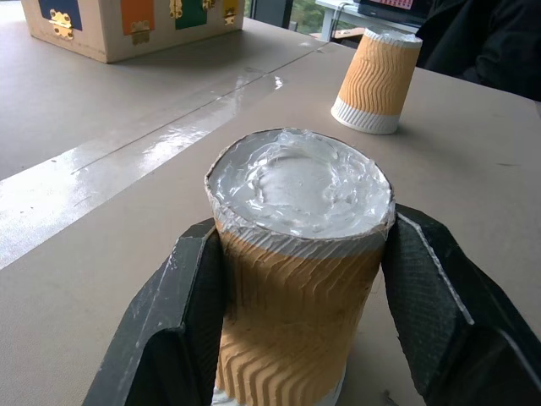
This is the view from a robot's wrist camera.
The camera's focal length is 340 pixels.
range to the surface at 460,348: 6.1 cm.
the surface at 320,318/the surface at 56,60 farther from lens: The surface at 56,60.
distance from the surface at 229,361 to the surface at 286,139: 7.4 cm.
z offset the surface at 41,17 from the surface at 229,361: 27.3 cm.
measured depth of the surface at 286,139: 11.6 cm.
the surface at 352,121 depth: 33.2 cm.
